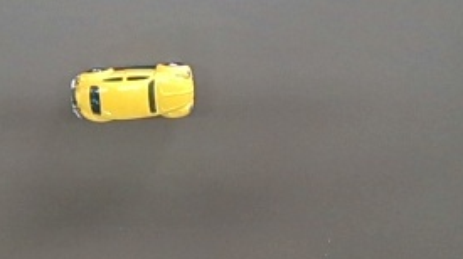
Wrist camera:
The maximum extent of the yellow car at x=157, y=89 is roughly 107 mm.
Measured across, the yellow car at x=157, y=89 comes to 47 mm.
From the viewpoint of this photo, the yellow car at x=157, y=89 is 570 mm away.
